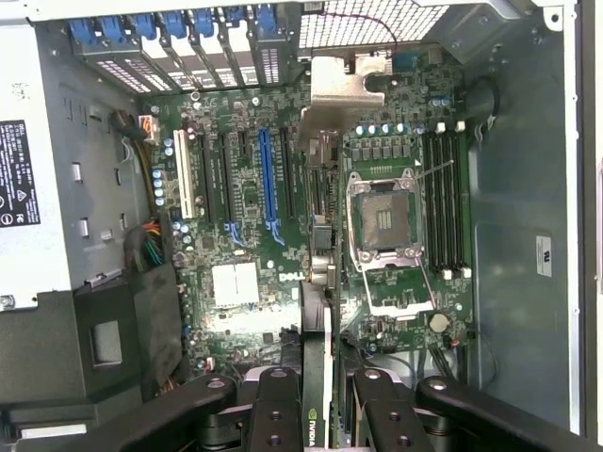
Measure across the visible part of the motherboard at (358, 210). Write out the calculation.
True span ≈ 30.5 cm
Opposite edges: (173, 240), (467, 194)
Span in the image = √((467 − 173)² + (240 − 194)²) = 298 px
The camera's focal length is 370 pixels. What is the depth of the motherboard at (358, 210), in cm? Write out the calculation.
Distance from the camera = focal length × true span / span in the image = 370 × 30.5 / 298 = 37.9 cm
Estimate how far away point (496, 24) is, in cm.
25.3
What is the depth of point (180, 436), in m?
0.084
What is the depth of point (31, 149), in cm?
22.5
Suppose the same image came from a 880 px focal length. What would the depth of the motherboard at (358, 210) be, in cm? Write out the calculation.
Distance from the camera = focal length × true span / span in the image = 880 × 30.5 / 298 = 90.1 cm
